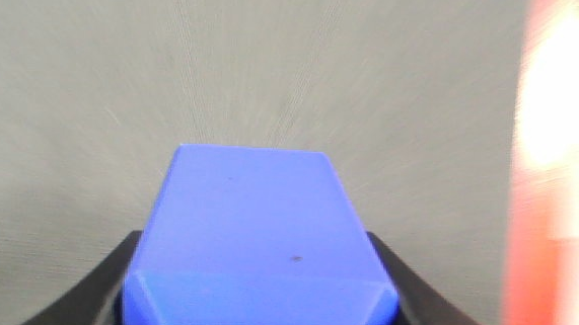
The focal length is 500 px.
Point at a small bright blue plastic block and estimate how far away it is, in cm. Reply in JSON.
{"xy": [260, 296], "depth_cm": 8.4}
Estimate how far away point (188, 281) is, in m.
0.08
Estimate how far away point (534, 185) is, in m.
0.34
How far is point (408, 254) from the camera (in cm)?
33.4
